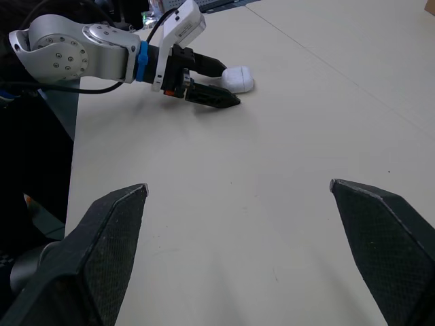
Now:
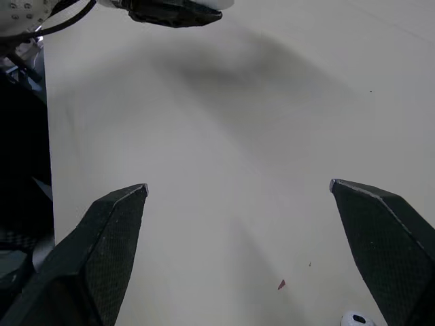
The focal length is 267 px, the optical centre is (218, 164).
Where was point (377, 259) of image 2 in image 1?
on the gripper
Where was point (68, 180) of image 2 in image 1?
[88, 199]
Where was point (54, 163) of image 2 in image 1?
[74, 179]
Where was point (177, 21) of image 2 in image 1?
moved
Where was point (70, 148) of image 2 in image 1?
[94, 168]
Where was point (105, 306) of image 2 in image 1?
on the gripper
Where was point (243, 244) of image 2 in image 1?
[266, 299]
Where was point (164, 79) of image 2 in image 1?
[198, 124]
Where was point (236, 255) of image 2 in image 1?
[258, 308]
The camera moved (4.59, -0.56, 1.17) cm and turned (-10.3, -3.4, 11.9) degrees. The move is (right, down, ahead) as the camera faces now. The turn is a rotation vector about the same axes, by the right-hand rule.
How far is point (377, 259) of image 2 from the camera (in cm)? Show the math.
Same point in image 1: it moves with the camera, so can't triangulate
Depth by eye ≈ 7.3 cm
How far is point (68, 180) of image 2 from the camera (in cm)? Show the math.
Same point in image 1: (88, 199)
Lens distortion: small
Corrected for the turn = (88, 199) rotated by (10.3, 3.4, -11.9) degrees = (113, 174)
Parallax in x = 113 - 68 = 45 px
Pixels from centre = 113 - 218 = -105 px
Depth = (focal length × move right - pixels from centre × move ahead) / parallax = (267 × 4.59 - (-105) × 1.17) / 45 = (1225.53 - (-122.85)) / 45 = 1348.38 / 45 = 30.0 cm
